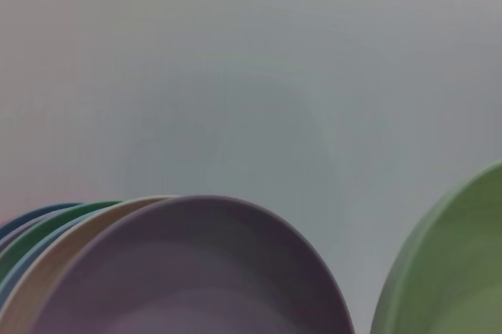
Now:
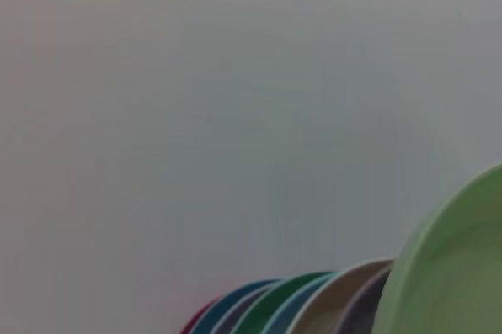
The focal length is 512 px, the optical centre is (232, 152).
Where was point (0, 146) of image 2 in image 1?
out of view
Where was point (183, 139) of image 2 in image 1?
[51, 40]
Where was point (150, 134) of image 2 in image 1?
[15, 24]
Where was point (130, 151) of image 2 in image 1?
out of view
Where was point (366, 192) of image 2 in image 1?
[227, 148]
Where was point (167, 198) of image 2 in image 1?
[15, 96]
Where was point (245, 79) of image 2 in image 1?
[137, 0]
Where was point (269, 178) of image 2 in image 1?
[134, 108]
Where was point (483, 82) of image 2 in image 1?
[368, 77]
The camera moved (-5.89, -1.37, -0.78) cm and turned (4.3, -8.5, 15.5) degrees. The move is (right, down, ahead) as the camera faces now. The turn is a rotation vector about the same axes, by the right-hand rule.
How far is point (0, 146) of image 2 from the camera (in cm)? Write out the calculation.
In image 1: out of view, so can't triangulate
Depth by eye ≈ 43.7 cm
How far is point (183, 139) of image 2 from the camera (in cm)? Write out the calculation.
In image 1: (51, 40)
Lens distortion: small
With the camera's turn undone = (51, 40) rotated by (-4.3, 8.5, -15.5) degrees = (117, 123)
Shift in x = 117 - 183 = -66 px
Pixels from centre = 117 - 232 = -115 px
Depth = (focal length · move right - pixels from centre · move ahead) / shift = (512 · (-5.89) - (-115) · (-0.78)) / (-66) = (-3015.68 - 89.7) / (-66) = -3105.38 / (-66) = 47.1 cm
